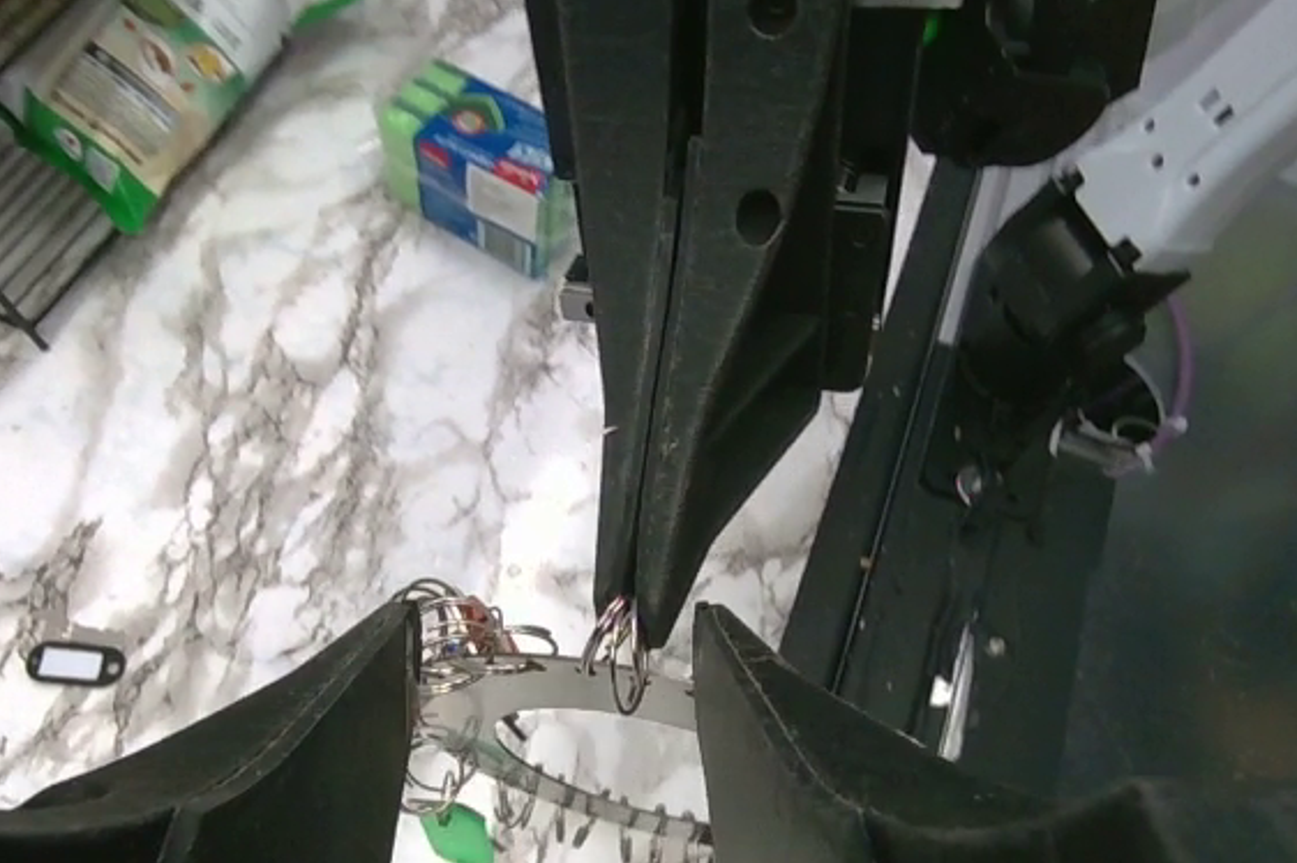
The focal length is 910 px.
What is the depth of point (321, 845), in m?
0.093
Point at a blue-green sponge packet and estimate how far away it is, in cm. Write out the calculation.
Location: (465, 146)
Edge pixels: (444, 229), (518, 99)
Apparent size = sqrt((518 - 444)^2 + (229 - 99)^2) = 150 px
True size ≈ 9.3 cm
Depth = focal length * true size / apparent size = 910 * 9.3 / 150 = 56.4 cm
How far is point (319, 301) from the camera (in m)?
0.569
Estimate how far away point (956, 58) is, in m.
0.251
